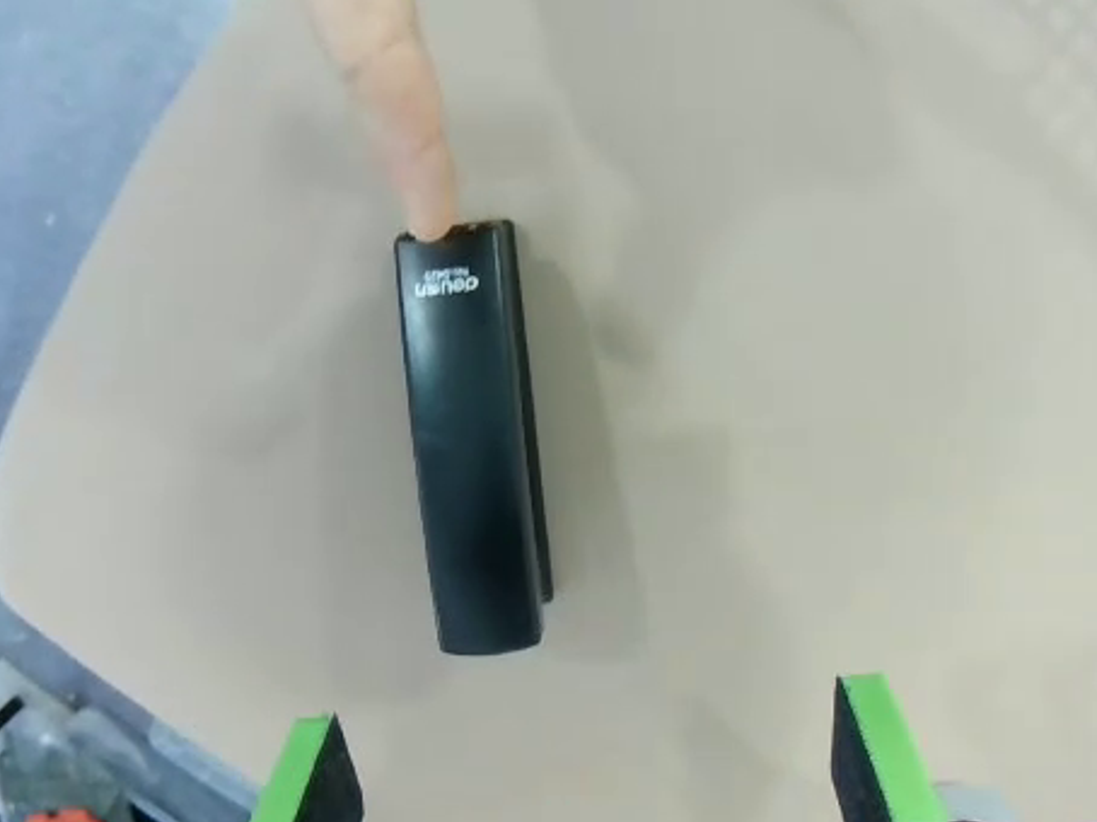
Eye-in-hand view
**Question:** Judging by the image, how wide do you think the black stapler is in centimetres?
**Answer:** 3.2

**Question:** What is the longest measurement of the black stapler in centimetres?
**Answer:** 11.0

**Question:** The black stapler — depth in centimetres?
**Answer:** 21.8

